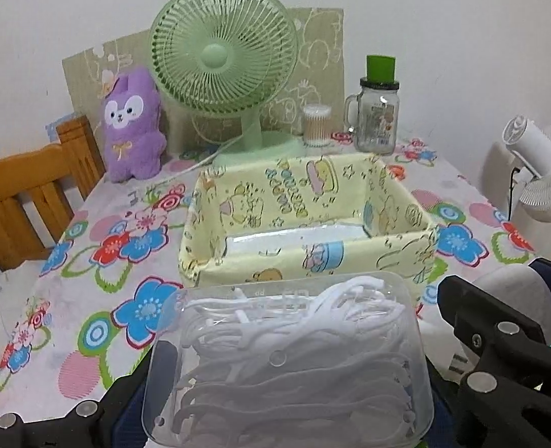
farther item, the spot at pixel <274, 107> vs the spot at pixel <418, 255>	the spot at pixel <274, 107>
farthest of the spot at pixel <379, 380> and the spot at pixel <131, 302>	the spot at pixel <131, 302>
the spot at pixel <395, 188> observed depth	277 mm
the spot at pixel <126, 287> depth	332 mm
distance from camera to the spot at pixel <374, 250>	209 mm
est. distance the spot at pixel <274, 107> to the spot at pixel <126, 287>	473 mm
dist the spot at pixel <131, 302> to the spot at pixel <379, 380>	306 mm
